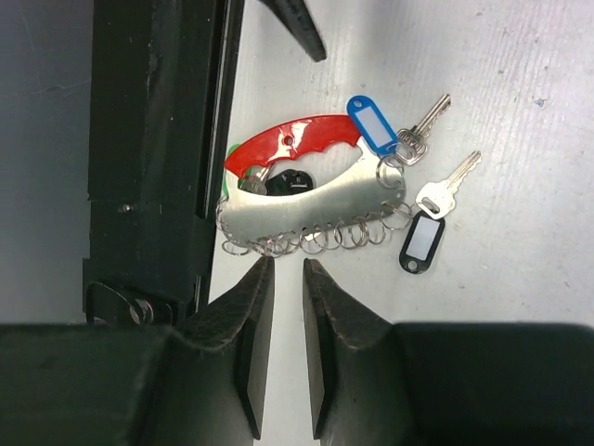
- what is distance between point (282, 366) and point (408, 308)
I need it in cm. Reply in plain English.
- About 12.7 centimetres apart.
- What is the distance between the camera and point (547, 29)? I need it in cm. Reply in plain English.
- Point (547, 29) sits about 22.3 centimetres away.
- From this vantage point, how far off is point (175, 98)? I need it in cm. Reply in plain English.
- It's 32.5 centimetres away.
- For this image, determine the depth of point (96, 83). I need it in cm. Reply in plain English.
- Its depth is about 35.3 centimetres.
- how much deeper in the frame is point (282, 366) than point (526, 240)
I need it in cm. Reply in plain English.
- 8.4 centimetres behind.
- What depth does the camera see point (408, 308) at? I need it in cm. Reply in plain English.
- 28.0 centimetres.
